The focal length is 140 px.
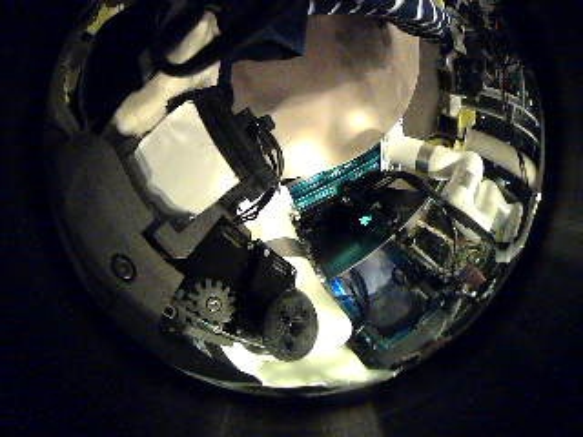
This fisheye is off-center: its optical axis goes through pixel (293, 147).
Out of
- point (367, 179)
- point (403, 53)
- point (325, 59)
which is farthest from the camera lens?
point (367, 179)

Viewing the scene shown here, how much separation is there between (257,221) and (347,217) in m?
0.28

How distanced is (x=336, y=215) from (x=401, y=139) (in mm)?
330

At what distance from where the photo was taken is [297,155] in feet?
0.83

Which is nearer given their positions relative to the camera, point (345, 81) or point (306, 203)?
point (345, 81)

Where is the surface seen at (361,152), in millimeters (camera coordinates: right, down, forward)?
(159, 11, 302)

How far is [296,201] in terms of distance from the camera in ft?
1.17

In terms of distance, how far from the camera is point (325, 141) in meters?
0.26

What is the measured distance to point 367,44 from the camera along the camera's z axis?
9.22 inches

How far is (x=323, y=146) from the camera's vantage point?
0.27 meters

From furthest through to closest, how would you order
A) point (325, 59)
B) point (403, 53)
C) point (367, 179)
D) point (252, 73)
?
point (367, 179), point (403, 53), point (325, 59), point (252, 73)

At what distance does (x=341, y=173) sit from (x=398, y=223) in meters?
0.20

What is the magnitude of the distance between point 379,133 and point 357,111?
9.6 centimetres

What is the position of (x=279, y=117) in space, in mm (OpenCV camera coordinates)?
(-23, -49, 223)

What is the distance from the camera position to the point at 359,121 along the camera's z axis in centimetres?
27.7

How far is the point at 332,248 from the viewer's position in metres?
0.30

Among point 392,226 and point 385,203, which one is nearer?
point 392,226

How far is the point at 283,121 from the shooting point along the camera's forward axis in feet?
0.75

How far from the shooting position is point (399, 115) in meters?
0.32

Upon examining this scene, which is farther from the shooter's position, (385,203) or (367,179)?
(367,179)

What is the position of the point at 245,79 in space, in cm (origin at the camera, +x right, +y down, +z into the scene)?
(-7.3, -10.3, 18.8)

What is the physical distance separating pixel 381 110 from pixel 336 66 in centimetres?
15.9

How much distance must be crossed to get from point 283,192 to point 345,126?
206 millimetres
